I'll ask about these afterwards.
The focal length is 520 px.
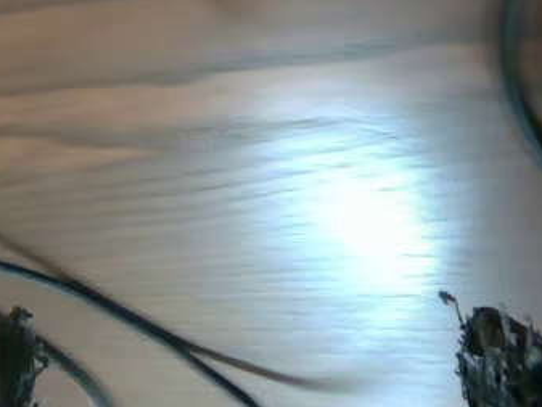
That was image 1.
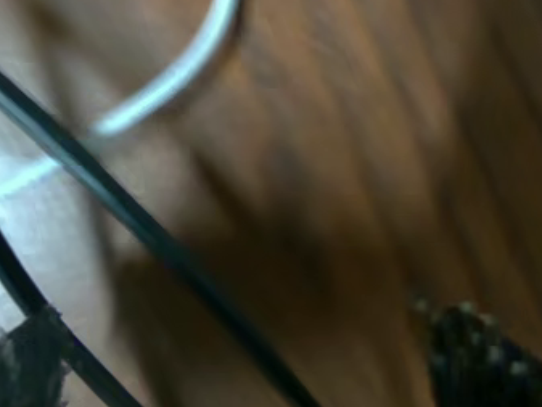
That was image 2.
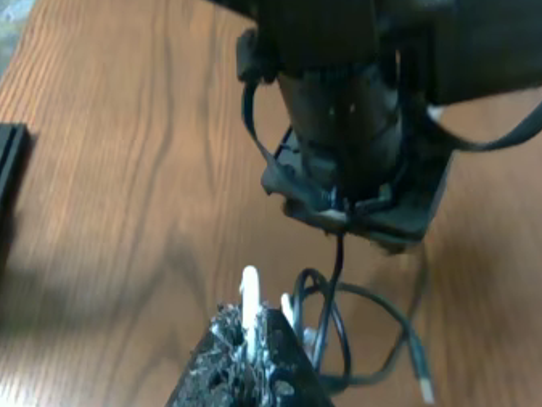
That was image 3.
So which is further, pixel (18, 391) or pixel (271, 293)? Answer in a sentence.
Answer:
Seen from the camera, of pixel (18, 391) and pixel (271, 293) the further one is pixel (271, 293).
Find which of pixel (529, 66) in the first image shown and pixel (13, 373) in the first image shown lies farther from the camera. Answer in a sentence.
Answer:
Given pixel (529, 66) in the first image shown and pixel (13, 373) in the first image shown, the farther one from the lens is pixel (529, 66) in the first image shown.
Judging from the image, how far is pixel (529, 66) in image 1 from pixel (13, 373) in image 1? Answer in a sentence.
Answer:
The distance separating pixel (529, 66) in image 1 and pixel (13, 373) in image 1 is roughly 12.6 cm.
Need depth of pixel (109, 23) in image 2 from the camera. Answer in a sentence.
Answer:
The image puts pixel (109, 23) in image 2 at a depth of 10.5 cm.
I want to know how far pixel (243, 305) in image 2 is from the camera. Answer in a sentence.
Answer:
The camera is separated from pixel (243, 305) in image 2 by 12.0 cm.
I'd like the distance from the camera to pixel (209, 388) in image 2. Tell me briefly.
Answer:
Pixel (209, 388) in image 2 is at a depth of 12.3 cm.
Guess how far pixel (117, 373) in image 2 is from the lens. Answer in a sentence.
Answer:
In camera coordinates, pixel (117, 373) in image 2 has a depth of 12.0 cm.
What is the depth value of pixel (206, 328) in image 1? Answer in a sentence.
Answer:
The camera sees pixel (206, 328) in image 1 at a depth of 20.1 cm.
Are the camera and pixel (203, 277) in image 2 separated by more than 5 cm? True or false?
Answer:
true
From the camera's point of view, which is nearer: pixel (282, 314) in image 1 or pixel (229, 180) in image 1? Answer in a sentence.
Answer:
When pixel (282, 314) in image 1 and pixel (229, 180) in image 1 are compared by distance to the camera, the closer is pixel (229, 180) in image 1.
